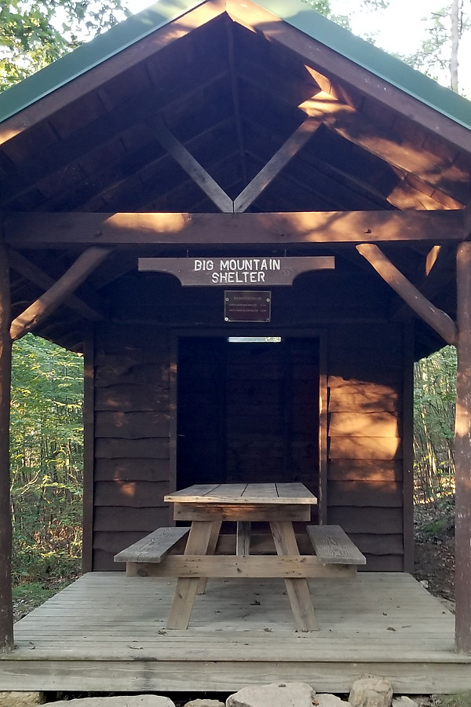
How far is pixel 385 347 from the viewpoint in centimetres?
620

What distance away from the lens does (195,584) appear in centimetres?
404

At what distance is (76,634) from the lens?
157 inches

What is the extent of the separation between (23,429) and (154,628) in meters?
7.68

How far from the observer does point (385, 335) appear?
20.4 feet

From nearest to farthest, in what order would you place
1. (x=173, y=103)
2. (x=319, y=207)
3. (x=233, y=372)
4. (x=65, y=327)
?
(x=173, y=103) → (x=319, y=207) → (x=65, y=327) → (x=233, y=372)

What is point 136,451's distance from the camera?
245 inches

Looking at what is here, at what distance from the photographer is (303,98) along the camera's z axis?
3928 millimetres

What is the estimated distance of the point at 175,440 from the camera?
617cm

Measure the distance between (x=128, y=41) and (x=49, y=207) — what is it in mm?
1316

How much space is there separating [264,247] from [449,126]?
131cm

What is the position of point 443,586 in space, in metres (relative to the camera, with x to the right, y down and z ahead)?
(2.45, 2.75, 7.09)

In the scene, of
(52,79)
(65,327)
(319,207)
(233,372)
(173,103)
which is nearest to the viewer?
(52,79)

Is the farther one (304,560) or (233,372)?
(233,372)

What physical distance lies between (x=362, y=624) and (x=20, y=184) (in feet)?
12.4

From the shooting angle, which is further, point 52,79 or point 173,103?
point 173,103

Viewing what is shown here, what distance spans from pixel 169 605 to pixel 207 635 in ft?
3.08

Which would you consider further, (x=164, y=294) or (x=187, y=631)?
(x=164, y=294)

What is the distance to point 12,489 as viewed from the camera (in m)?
11.5

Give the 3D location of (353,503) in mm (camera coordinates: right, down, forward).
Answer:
(1194, 1520, 6066)

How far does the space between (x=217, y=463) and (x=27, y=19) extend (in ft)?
23.5

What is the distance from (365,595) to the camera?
5047 millimetres

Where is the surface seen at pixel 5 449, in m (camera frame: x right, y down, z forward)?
(-1.47, 0.61, 3.82)
